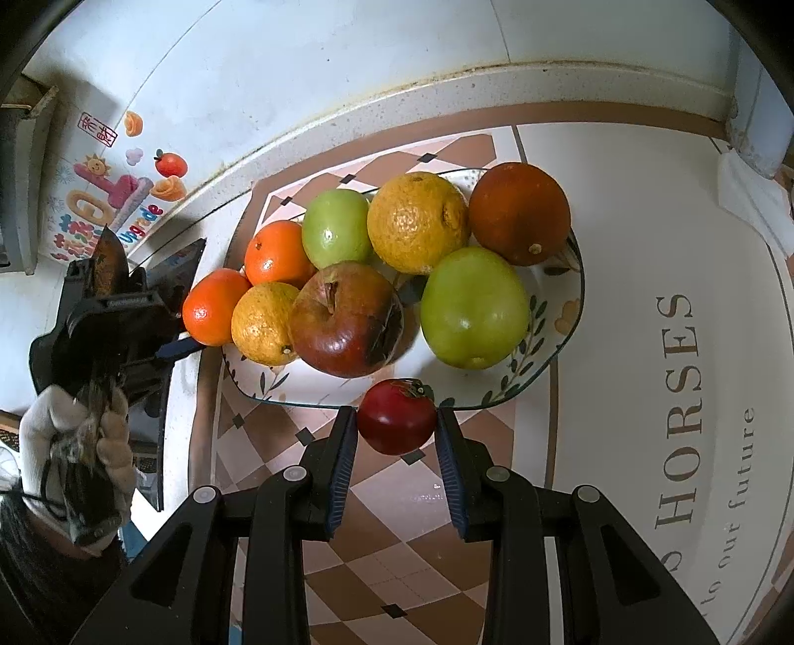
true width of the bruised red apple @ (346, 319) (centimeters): 6.0
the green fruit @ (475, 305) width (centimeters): 5.2
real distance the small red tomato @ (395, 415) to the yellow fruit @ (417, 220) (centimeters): 9.6
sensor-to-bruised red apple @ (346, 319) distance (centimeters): 14.7
